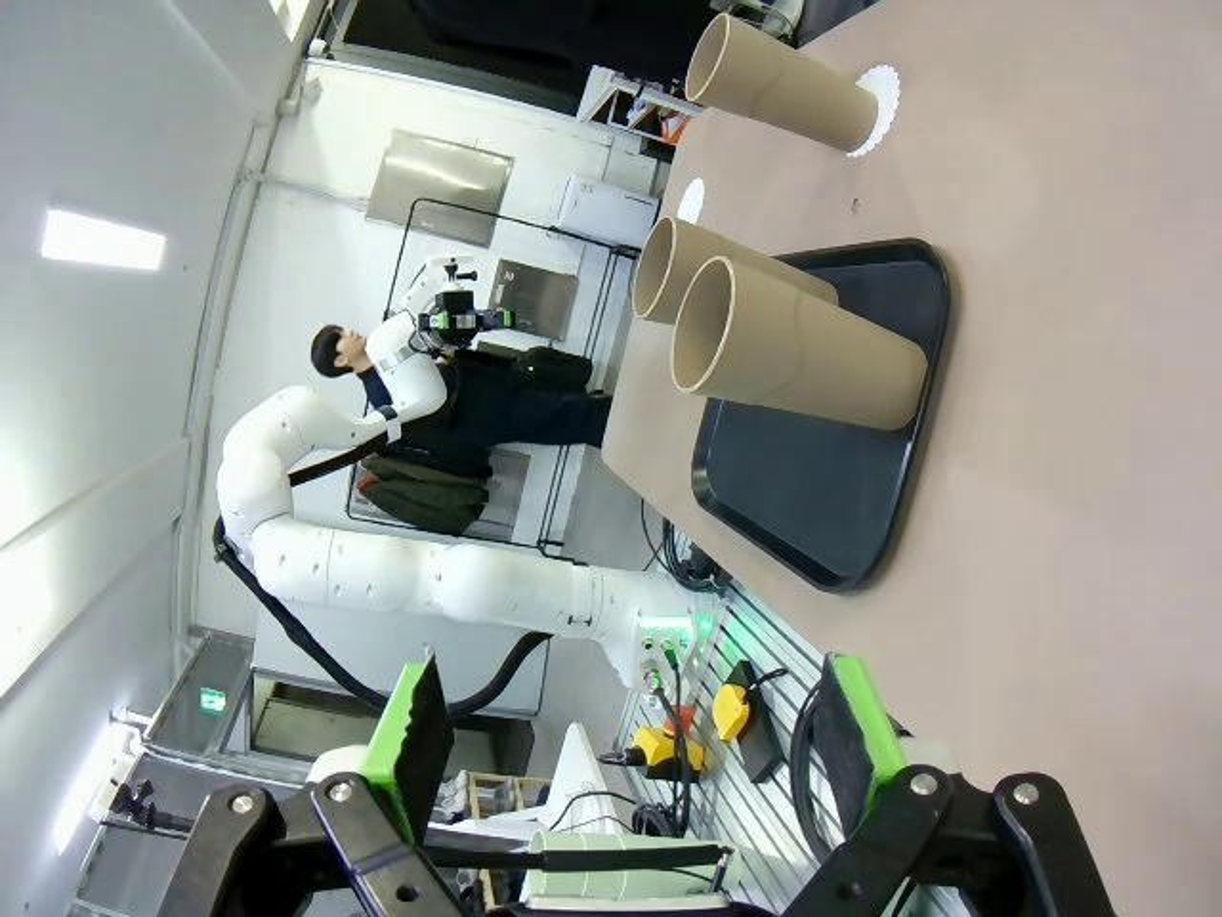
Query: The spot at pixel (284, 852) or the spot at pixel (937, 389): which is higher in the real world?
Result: The spot at pixel (284, 852).
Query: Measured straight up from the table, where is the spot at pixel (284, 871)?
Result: 33.0 centimetres.
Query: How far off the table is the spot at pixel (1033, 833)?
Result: 22.7 centimetres.
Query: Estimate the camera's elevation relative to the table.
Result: 31.8 centimetres.
